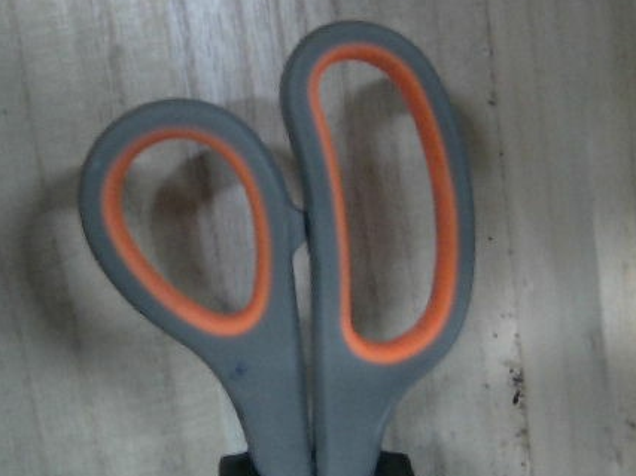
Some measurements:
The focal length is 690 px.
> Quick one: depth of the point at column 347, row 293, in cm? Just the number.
14.1
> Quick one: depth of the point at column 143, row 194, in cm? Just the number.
16.1
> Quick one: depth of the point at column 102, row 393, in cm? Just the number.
16.2
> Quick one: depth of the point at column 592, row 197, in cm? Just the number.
14.7
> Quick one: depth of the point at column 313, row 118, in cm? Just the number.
13.4
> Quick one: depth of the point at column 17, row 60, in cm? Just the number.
15.3
